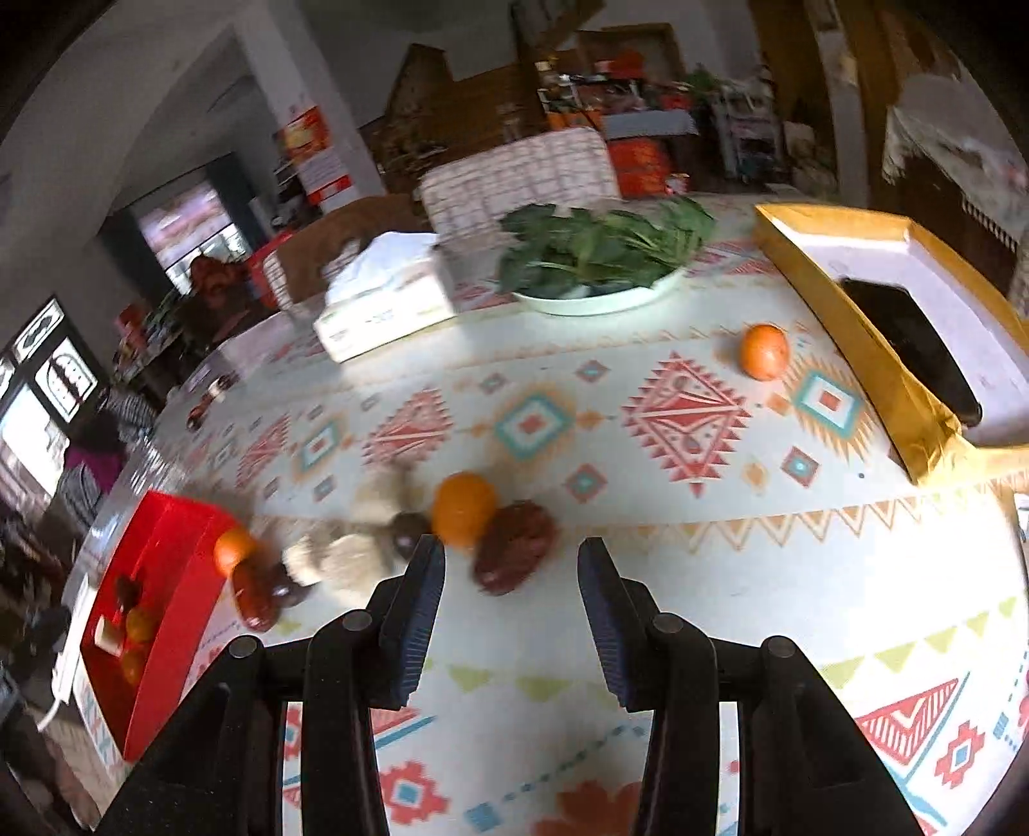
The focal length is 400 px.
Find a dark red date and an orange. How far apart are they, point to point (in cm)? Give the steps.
Dark red date: pixel (515, 554), depth ≈ 15.9 cm
Orange: pixel (464, 508), depth ≈ 17.2 cm
Gap across the image ≈ 2.8 cm
Depth gap = 17.2 − 15.9 = 1.3 cm
Straight-line distance = √(gap across the image² + depth gap²) = √(2.8² + 1.3²) = 3.1 cm
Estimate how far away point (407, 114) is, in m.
2.649
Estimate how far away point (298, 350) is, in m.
0.489
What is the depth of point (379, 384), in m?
0.333
